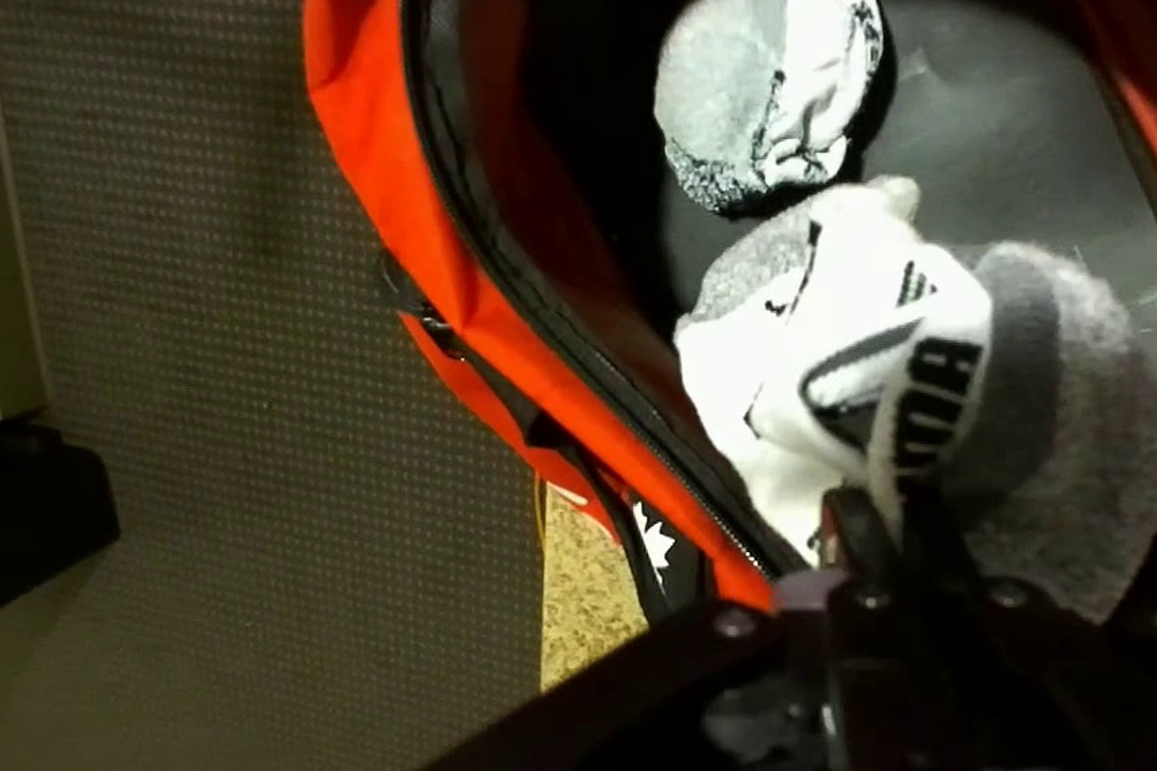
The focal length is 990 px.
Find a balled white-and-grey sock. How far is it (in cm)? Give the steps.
Position in the image: (770, 89)
Edges: (654, 89), (863, 101)
Span in the image = √((863 − 654)² + (101 − 89)²) = 209 px
Actual span ≈ 8.5 cm
Distance from the camera = focal length × actual span / span in the image = 990 × 8.5 / 209 = 40.3 cm
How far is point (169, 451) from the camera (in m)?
1.83
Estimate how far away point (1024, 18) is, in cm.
39.4
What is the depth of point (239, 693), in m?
2.00
